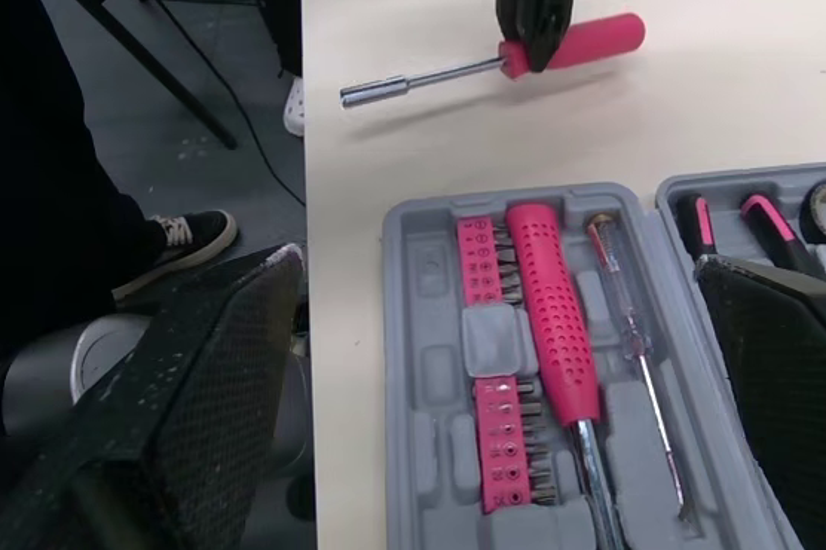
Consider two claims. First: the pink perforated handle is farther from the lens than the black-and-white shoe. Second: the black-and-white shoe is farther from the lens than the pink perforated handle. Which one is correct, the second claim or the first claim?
the second claim
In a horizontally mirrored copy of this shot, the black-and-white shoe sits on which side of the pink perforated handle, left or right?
right
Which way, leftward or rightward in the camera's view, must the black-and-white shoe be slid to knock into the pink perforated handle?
rightward
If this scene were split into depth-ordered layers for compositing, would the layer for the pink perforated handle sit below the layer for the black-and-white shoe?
no
